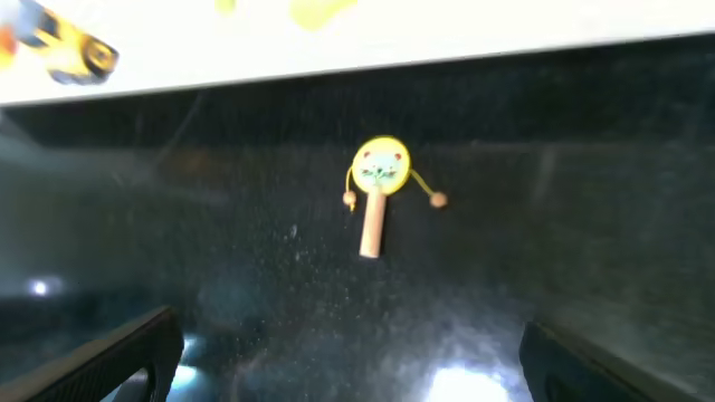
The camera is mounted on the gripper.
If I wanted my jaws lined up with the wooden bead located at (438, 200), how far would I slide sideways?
right by 5.9 centimeters
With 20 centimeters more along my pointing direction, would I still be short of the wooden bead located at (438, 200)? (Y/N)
N
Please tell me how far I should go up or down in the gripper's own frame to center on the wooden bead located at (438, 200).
down by 5.5 centimeters
